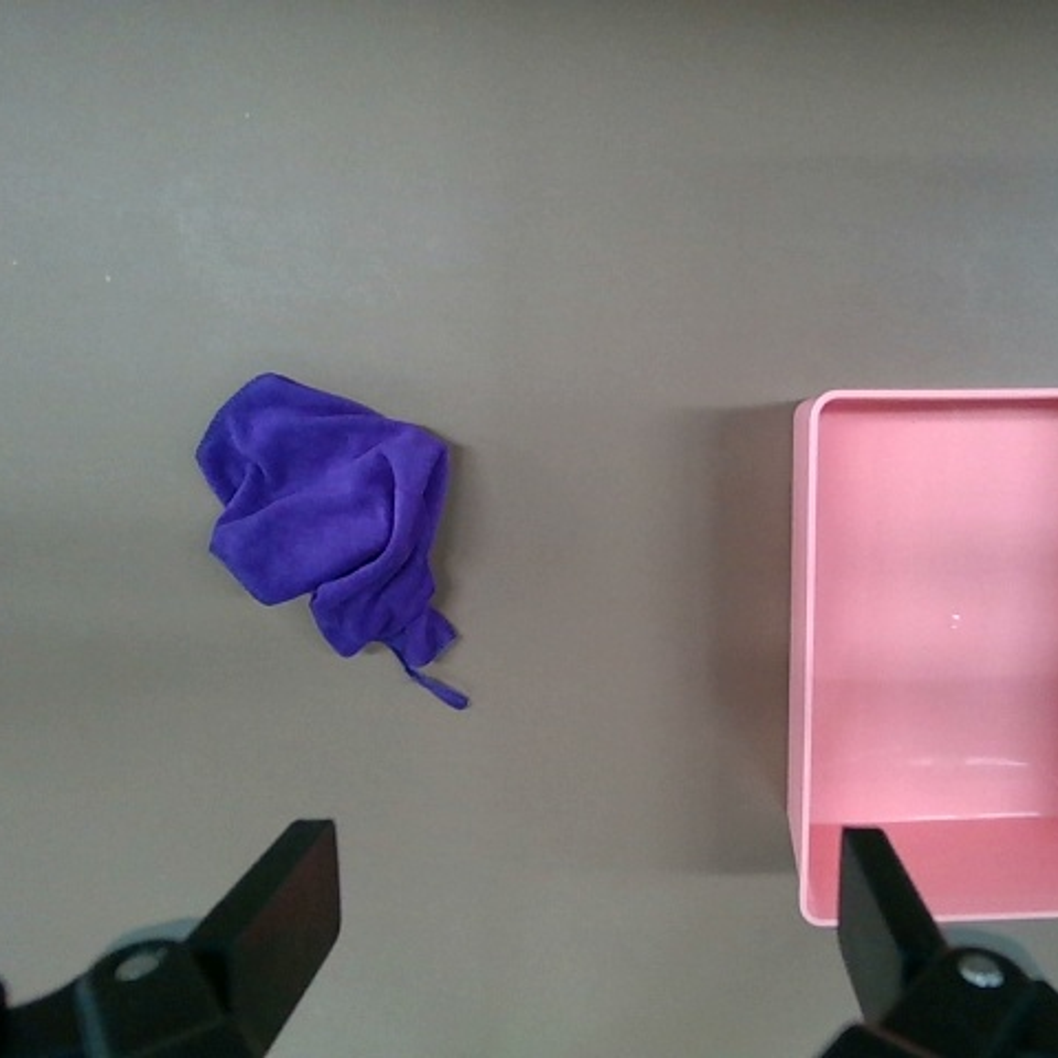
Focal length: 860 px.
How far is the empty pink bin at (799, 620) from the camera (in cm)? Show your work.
True size ≈ 32.8 cm
Opposite edges: (1020, 391), (1020, 918)
Apparent size = 918 - 391 = 527 px
Depth = focal length · true size / apparent size = 860 · 32.8 / 527 = 53.5 cm
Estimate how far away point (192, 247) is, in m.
0.525
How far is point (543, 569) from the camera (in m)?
0.569
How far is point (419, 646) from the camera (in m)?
0.563
